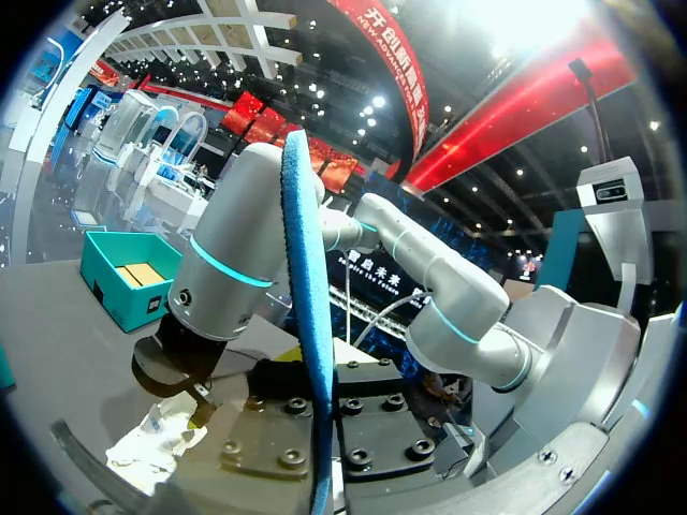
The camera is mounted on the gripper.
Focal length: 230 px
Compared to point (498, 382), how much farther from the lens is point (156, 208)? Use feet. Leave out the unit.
10.9
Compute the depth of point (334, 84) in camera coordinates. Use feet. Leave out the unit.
14.0
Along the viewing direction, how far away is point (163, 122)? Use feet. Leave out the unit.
11.7
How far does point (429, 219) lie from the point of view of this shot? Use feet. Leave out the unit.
8.0
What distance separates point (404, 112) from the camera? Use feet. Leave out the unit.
12.5
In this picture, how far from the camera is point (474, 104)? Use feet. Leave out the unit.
10.3
